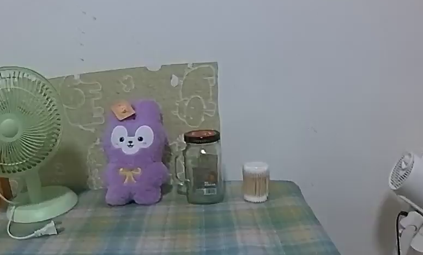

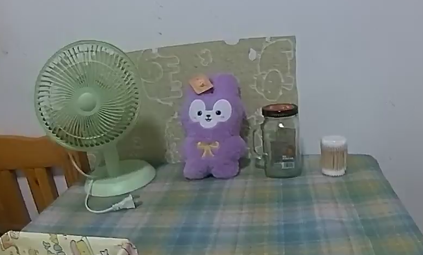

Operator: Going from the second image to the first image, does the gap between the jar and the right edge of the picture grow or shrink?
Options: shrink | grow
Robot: grow
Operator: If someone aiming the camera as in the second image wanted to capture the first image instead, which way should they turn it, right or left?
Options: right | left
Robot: right
